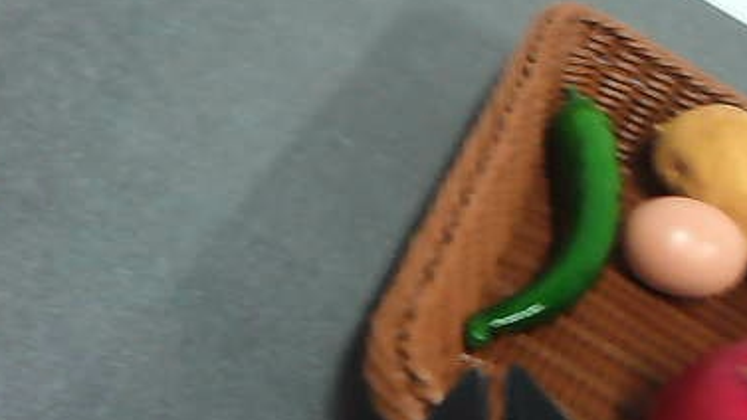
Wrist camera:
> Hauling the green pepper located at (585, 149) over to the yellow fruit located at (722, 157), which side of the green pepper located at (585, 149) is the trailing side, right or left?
left
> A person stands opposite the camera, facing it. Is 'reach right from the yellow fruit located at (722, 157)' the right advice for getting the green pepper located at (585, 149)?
yes
